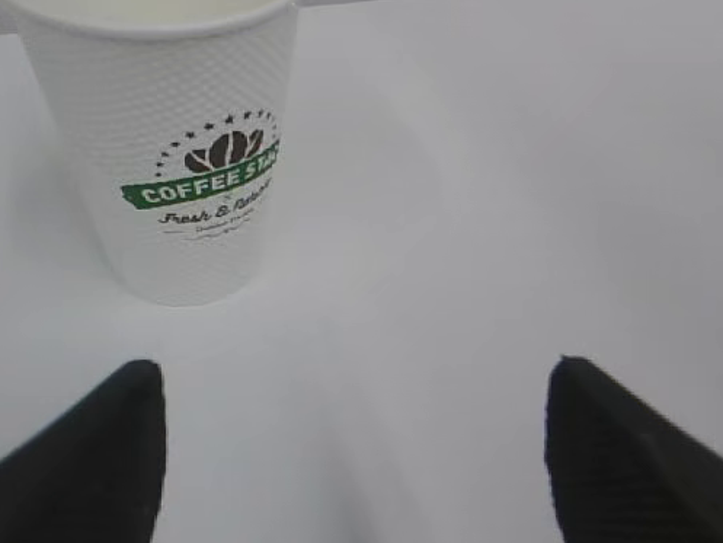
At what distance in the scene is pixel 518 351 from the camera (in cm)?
25.6

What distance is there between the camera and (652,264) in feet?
0.961

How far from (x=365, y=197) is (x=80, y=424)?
224 millimetres

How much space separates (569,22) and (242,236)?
29.2cm

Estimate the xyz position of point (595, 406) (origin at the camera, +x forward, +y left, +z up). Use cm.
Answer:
(10.0, -3.2, -1.8)

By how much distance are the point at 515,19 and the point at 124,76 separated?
0.320 metres

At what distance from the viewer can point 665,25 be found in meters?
0.442

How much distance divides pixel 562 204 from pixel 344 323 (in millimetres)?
119

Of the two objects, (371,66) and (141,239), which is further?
(371,66)

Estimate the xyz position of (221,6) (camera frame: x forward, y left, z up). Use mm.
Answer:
(235, 47, 89)

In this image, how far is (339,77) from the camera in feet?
1.220

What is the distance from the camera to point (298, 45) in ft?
1.286

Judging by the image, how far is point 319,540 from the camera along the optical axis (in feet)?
0.671

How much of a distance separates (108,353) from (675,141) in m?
0.280

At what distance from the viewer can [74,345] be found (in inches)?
9.53

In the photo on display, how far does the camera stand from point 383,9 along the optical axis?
43.0cm

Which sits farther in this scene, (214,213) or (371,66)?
(371,66)

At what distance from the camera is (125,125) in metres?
0.187

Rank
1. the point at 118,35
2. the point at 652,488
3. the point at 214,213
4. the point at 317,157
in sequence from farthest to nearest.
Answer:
the point at 317,157
the point at 214,213
the point at 118,35
the point at 652,488

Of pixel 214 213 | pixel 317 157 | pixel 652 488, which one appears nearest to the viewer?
pixel 652 488

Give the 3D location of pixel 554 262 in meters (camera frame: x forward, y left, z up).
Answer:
(0.289, -0.077, 0.004)

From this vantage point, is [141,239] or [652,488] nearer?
[652,488]

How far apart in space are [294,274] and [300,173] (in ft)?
0.200
